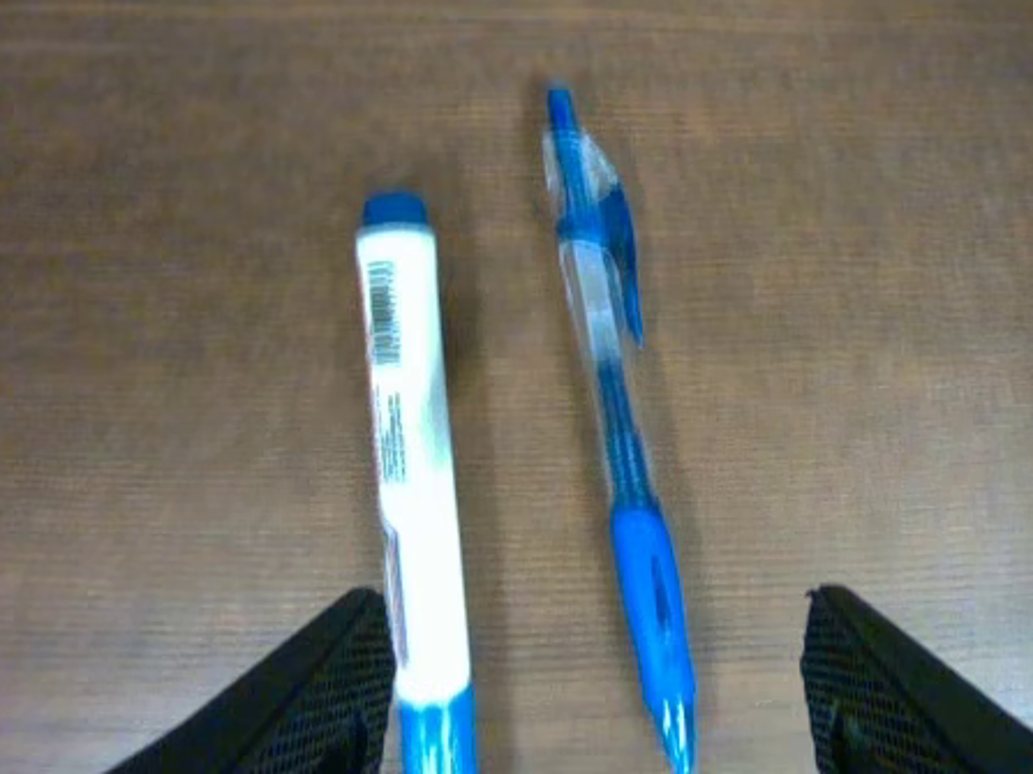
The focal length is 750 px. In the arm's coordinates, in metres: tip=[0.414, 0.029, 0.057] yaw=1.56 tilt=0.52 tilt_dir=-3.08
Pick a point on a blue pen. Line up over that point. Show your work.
Blue pen: pixel (597, 239)
Spot straight below the gripper: (611, 544)
Offset right in the picture ≈ -0.004 m
Offset up in the picture ≈ 0.062 m
Picture right, in the arm's axes = (cos(yaw), sin(yaw)) = (cos(1.56), sin(1.56)) = (0.011, 1.000)
Picture up, in the arm's axes = (-sin(yaw), cos(yaw)) = (-1.000, 0.011)
Move = offset right · picture right + offset up · picture up = -0.004 · (0.011, 1.000) + 0.062 · (-1.000, 0.011) = (-0.062, -0.003) m
Target = tip + move = (0.414, 0.029) + (-0.062, -0.003) = (0.352, 0.026) m
Length of the move = √((-0.062)² + (-0.003)²) = 0.062 m
Already lined up (within 0.02 m)? 0.062 ≥ 0.02, so no
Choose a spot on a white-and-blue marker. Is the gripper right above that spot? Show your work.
White-and-blue marker: pixel (391, 241)
Spot straight below the gripper: (611, 544)
Offset right in the picture ≈ -0.045 m
Offset up in the picture ≈ 0.060 m
Picture right, in the arm's axes = (cos(yaw), sin(yaw)) = (cos(1.56), sin(1.56)) = (0.011, 1.000)
Picture up, in the arm's axes = (-sin(yaw), cos(yaw)) = (-1.000, 0.011)
Move = offset right · picture right + offset up · picture up = -0.045 · (0.011, 1.000) + 0.060 · (-1.000, 0.011) = (-0.060, -0.044) m
Target = tip + move = (0.414, 0.029) + (-0.060, -0.044) = (0.354, -0.015) m
Length of the move = √((-0.060)² + (-0.044)²) = 0.074 m
Lined up (within 0.02 m)? 0.074 ≥ 0.02, so no
